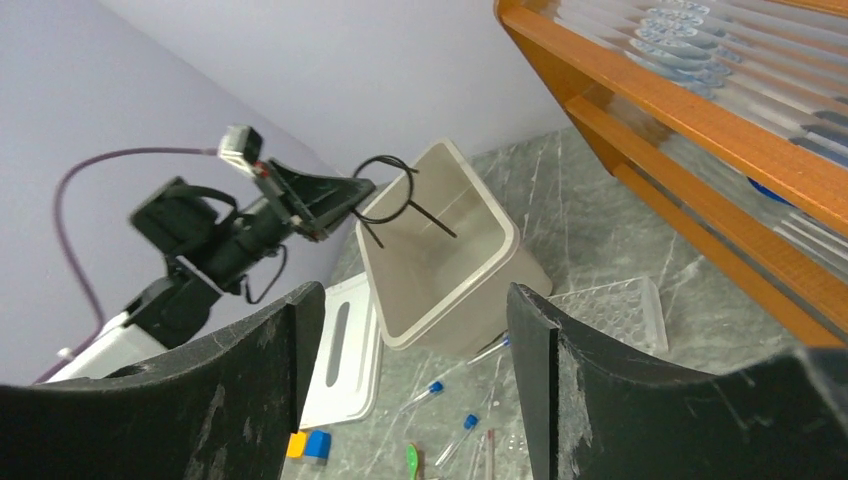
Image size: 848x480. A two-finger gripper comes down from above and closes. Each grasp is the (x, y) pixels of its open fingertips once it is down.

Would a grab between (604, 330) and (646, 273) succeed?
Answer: Yes

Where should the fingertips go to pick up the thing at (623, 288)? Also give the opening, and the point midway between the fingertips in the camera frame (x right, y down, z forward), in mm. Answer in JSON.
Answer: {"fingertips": [[613, 338], [658, 274]], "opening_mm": 89, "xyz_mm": [232, 78, 491]}

